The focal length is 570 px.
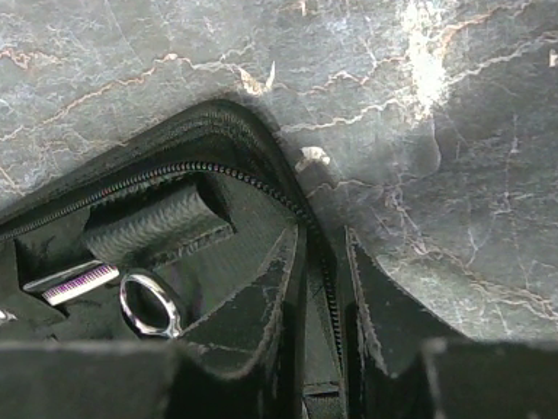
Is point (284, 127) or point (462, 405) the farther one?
point (284, 127)

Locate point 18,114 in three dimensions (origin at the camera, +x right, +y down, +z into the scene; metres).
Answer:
(-0.093, -0.034, 0.209)

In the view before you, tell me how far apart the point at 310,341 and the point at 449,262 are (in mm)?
48

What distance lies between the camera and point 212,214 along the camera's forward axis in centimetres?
15.9

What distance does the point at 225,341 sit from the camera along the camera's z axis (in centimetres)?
8.1

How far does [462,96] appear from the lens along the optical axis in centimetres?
12.1

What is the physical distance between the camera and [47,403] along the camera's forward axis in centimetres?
3.5

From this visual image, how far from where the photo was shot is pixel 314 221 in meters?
0.15

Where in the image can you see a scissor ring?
(148, 306)

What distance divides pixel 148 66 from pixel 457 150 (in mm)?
92

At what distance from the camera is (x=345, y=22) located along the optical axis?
0.13 metres

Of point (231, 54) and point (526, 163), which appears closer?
point (526, 163)

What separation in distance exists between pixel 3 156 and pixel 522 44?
0.19 m

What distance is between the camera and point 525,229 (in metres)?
0.13

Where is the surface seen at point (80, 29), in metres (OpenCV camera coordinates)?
(-0.060, -0.055, 0.175)

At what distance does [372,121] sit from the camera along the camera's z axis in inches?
5.34
